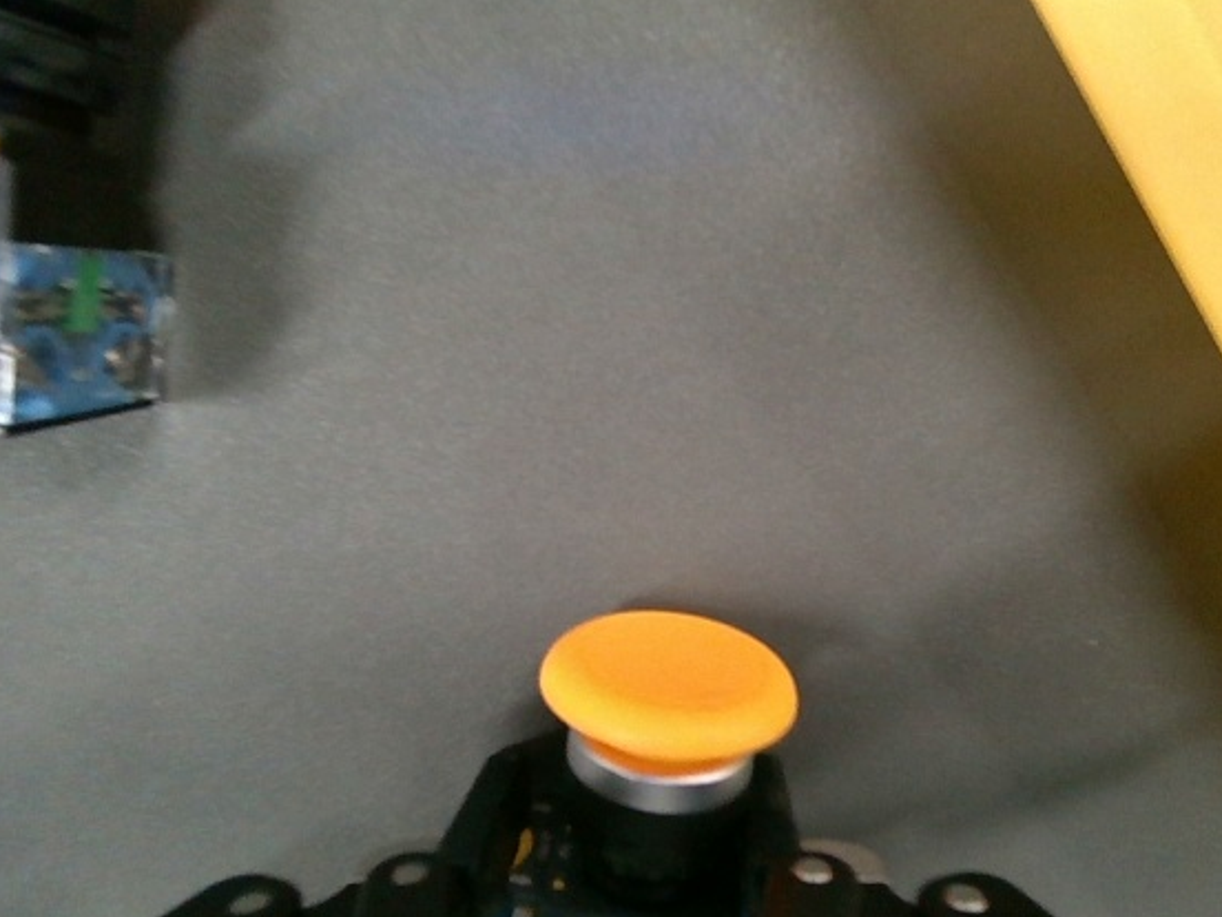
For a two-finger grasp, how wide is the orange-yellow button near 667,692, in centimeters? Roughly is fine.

4 cm

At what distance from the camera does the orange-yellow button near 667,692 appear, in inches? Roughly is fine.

5 in

